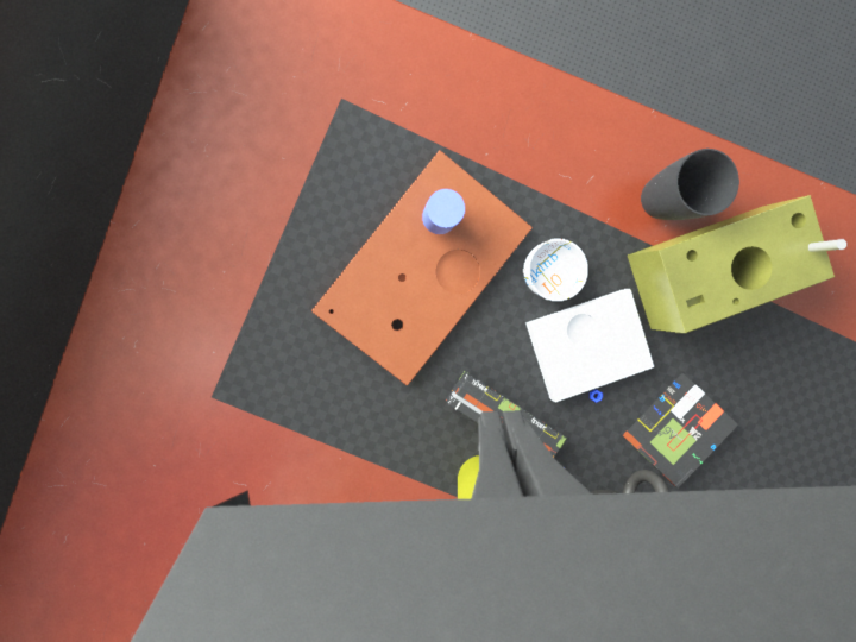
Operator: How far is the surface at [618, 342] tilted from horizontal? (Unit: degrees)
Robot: 0 deg
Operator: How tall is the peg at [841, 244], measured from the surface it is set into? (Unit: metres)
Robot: 0.028 m
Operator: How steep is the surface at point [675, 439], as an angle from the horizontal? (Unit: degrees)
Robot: 11 deg
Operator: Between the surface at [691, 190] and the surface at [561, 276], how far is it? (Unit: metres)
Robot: 0.137 m
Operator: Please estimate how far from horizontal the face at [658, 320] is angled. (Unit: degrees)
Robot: 90 deg
